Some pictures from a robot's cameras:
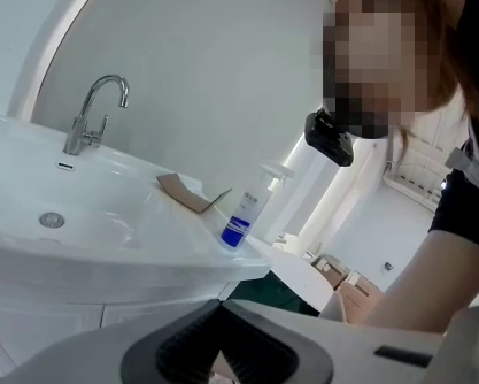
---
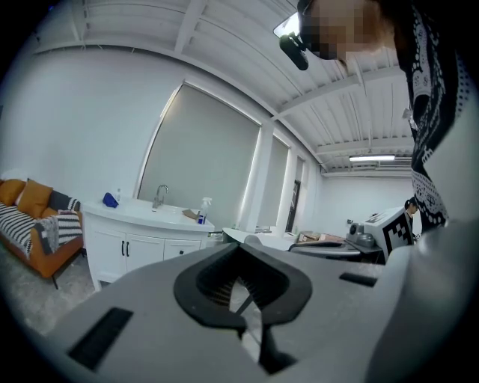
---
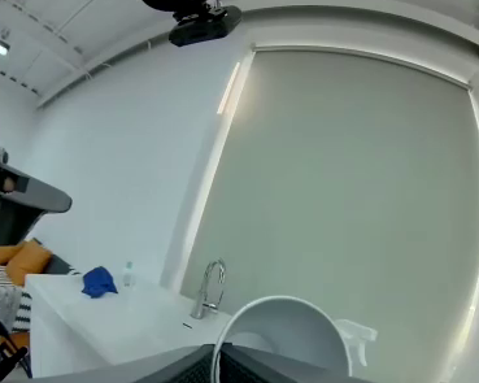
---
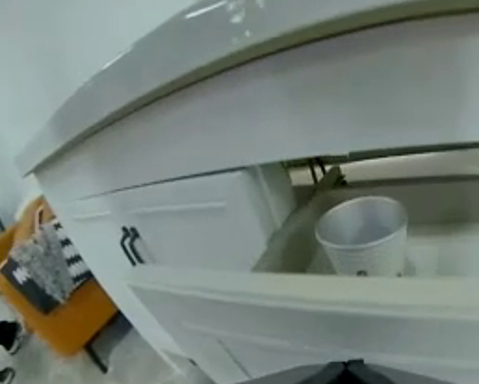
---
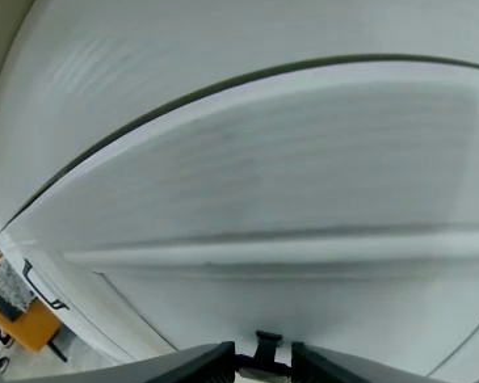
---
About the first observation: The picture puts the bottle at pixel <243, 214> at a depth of 16.5 in.
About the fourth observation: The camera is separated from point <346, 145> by 8.5 in.
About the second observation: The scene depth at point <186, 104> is 51.6 in.
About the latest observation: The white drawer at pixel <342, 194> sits 2.1 in from the camera.
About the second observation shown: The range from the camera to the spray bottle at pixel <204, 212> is 36.9 in.
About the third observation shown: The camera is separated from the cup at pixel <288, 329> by 4.2 in.
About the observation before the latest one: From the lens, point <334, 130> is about 8.5 in away.
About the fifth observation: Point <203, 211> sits 3.0 in from the camera.
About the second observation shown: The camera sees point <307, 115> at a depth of 70.5 in.
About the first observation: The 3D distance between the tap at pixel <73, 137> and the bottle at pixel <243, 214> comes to 20.9 in.
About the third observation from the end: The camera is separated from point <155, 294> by 28.9 in.
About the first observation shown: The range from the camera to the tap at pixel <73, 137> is 14.5 in.
